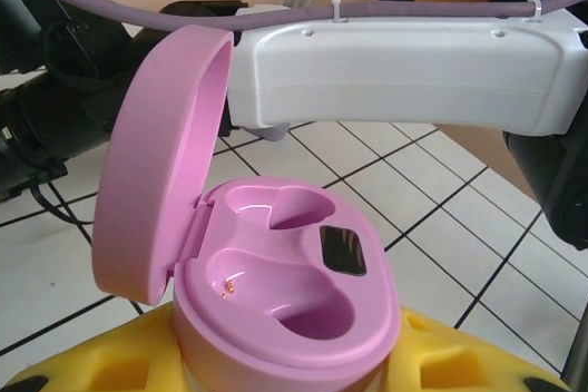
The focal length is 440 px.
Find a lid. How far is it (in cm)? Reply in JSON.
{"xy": [165, 133], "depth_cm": 6.5}
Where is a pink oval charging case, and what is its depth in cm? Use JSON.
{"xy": [286, 306], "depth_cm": 7.7}
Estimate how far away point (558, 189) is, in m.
0.234
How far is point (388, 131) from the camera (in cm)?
68.1
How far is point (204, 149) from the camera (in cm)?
10.6
